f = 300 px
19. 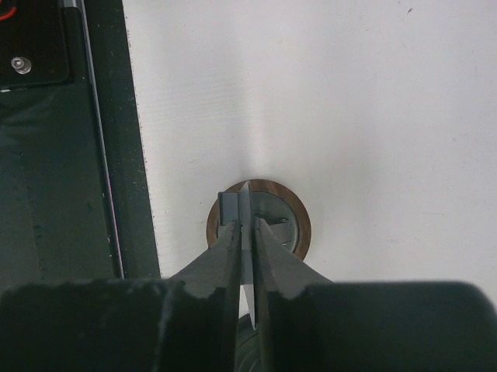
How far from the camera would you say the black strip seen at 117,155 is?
About 11in
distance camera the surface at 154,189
About 11in
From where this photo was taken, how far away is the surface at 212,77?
About 11in
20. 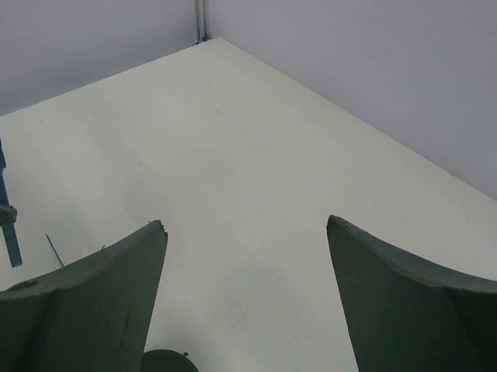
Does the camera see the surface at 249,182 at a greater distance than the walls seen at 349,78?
No
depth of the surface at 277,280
About 17in
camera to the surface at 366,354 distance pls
About 4in
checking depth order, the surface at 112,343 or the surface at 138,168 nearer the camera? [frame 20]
The surface at 112,343
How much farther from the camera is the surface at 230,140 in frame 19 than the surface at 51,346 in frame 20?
8in
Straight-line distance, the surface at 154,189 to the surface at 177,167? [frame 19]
About 1in
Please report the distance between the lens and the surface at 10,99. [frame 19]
About 10in
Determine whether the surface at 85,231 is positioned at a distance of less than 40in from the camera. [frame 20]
Yes
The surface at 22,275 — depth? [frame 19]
About 10in
